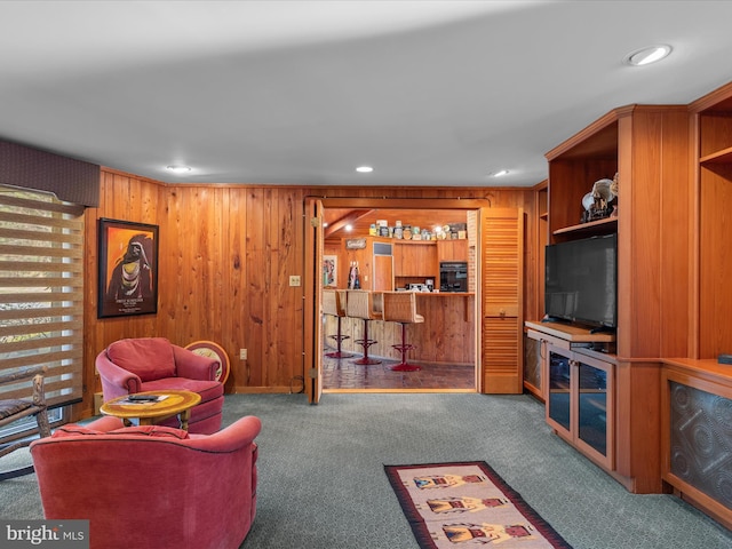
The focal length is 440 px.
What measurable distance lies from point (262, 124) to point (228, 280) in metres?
2.40

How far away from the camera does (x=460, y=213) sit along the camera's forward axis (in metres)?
7.99

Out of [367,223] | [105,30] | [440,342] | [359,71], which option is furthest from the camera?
[367,223]

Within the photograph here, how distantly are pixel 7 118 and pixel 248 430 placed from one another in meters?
2.68

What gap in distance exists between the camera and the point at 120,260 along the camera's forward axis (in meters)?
4.36

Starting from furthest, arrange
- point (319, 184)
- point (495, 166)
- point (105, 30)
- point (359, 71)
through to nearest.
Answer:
point (319, 184), point (495, 166), point (359, 71), point (105, 30)

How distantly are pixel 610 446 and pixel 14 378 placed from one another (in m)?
4.01

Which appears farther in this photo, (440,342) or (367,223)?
(367,223)

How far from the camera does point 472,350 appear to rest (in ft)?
22.5

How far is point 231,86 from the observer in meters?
2.41

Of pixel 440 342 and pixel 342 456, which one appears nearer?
pixel 342 456

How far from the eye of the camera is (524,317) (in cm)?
496

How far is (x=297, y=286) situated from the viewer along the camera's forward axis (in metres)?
5.02

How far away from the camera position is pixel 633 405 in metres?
2.68

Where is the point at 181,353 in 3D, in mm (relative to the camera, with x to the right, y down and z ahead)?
(-1669, 718, 3980)

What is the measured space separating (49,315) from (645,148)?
468cm

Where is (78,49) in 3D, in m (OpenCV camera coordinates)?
(-1.31, -1.03, 2.01)

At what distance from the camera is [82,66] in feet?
7.16

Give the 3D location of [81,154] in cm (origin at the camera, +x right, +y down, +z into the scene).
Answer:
(-243, -102, 377)

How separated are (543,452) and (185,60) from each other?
135 inches

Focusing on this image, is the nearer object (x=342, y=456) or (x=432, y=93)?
(x=432, y=93)

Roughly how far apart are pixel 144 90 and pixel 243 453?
6.63 feet

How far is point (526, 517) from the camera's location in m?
2.39
